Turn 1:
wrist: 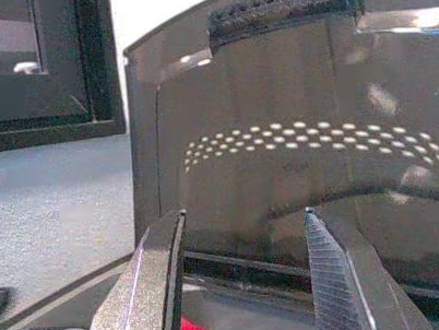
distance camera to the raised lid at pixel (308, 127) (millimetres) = 414
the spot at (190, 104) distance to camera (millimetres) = 497
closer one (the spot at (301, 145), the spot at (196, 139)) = spot at (301, 145)
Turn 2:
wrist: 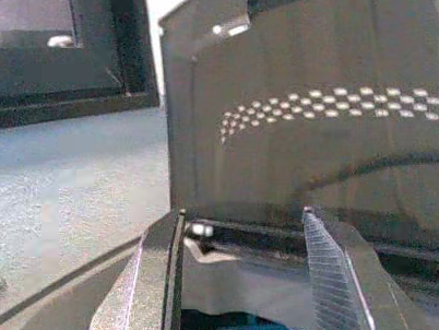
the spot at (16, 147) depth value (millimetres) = 562
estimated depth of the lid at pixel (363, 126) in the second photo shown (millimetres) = 398
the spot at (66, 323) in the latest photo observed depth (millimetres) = 419
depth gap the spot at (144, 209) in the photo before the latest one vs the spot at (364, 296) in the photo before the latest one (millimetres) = 477
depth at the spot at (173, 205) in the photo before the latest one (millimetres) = 528
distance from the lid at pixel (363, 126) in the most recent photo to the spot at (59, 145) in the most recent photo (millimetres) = 411
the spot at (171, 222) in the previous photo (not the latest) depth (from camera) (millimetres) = 100
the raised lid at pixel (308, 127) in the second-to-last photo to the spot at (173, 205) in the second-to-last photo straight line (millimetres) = 197
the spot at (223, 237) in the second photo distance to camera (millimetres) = 510
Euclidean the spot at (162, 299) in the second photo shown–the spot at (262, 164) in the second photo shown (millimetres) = 405
